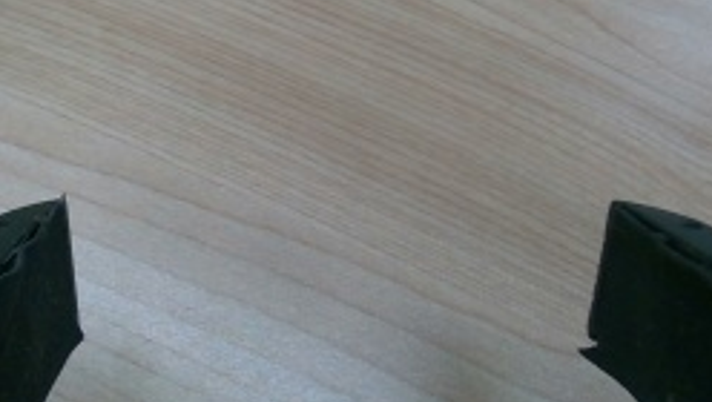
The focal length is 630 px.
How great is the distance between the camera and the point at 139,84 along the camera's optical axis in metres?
0.15

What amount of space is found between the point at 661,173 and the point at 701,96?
2.9cm

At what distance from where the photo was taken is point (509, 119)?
159mm

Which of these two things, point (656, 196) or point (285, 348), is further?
point (656, 196)

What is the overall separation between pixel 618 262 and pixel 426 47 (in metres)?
0.09

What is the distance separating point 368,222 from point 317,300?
2.2cm

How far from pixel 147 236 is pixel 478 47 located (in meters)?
0.10

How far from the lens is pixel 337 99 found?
6.06 inches

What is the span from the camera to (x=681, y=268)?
0.262 ft

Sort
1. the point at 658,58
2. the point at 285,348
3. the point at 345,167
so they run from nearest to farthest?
the point at 285,348 → the point at 345,167 → the point at 658,58

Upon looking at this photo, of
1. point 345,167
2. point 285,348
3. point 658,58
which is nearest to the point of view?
point 285,348

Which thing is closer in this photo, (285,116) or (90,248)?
(90,248)

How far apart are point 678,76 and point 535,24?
0.128ft

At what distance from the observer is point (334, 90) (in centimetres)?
15.5

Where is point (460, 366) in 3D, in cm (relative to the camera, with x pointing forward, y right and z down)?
(12.9, 2.1, 3.3)

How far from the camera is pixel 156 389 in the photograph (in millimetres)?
117

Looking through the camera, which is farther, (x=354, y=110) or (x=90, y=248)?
(x=354, y=110)

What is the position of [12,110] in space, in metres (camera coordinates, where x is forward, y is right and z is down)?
(0.138, -0.081, -0.021)

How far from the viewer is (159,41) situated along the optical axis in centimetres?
15.3

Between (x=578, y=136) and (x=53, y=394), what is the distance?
132 mm

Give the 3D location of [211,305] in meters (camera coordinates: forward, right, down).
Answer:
(0.126, -0.030, 0.022)

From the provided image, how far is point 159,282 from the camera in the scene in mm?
126

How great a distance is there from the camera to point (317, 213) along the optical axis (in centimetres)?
13.9
